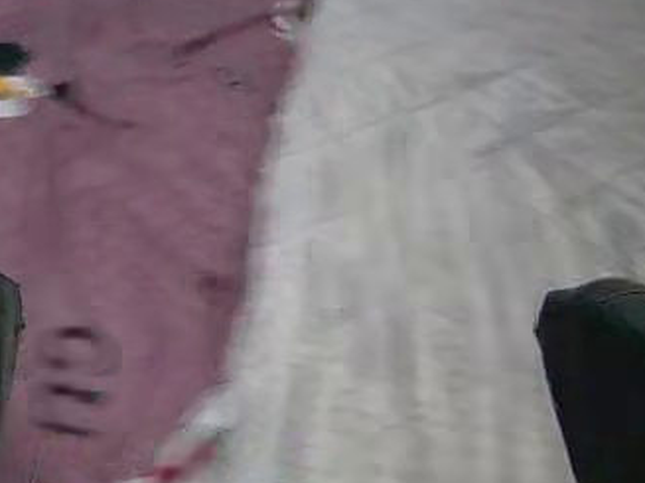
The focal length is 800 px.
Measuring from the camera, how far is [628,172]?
81.4cm

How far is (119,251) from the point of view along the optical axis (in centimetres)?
57.6

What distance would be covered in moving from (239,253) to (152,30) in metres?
0.33

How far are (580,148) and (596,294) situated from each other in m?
0.78

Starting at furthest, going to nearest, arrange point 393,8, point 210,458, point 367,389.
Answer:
point 393,8
point 367,389
point 210,458

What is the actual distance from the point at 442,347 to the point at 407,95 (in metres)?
0.35

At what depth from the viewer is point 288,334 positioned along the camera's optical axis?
581mm

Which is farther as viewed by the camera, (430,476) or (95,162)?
(95,162)

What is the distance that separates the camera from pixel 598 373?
3.60 inches

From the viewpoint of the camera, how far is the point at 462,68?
0.92 metres

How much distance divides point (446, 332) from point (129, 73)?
0.38m

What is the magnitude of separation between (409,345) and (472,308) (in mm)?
69

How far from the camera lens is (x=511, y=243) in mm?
701

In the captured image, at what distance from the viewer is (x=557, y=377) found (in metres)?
0.10

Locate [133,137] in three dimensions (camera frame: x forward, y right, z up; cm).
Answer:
(67.9, -16.3, 9.0)

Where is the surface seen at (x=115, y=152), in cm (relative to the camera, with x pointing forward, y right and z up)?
(66.4, -17.5, 7.5)

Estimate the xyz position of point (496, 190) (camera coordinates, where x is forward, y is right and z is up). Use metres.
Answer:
(0.755, 0.154, 0.046)

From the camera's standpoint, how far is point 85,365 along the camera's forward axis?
1.624 ft

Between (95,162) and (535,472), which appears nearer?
(535,472)

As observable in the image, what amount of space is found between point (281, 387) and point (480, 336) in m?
0.16

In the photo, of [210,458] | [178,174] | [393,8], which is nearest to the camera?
[210,458]

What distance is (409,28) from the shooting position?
3.201 feet
